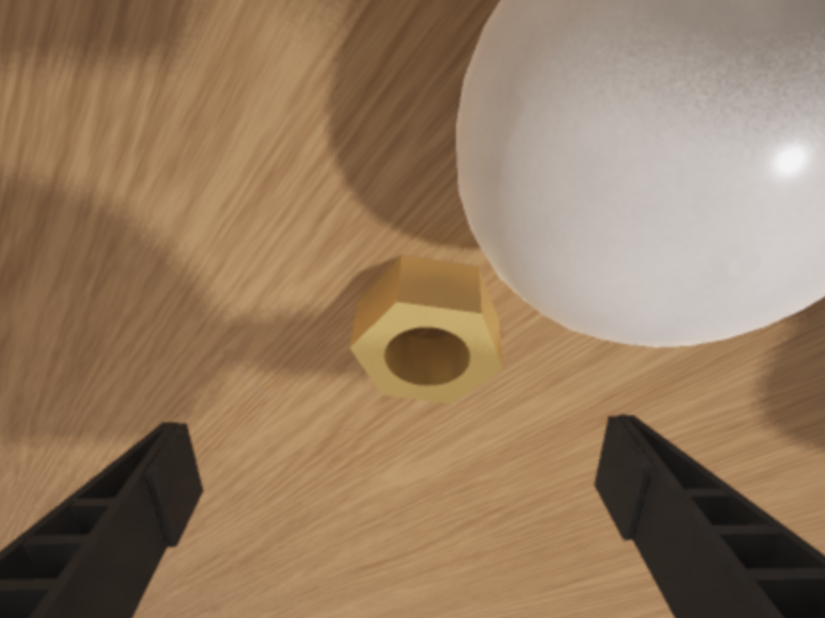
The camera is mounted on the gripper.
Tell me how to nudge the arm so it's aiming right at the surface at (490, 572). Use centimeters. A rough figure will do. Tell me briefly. Adjust 5 centimeters to the right and 15 centimeters down.
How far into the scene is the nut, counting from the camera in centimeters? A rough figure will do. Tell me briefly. It's 11 centimeters away.
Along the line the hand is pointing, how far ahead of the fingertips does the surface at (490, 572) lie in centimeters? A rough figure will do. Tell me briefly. Close to 10 centimeters.
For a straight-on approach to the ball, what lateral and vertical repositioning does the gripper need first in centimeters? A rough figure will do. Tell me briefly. Just 2 centimeters to the right and 6 centimeters up.
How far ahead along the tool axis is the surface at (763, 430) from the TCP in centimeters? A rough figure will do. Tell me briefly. Approximately 5 centimeters.
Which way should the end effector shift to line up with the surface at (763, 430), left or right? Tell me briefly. Right, as far as I can tell.
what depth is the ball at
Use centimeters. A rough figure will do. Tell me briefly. It's 5 centimeters away.
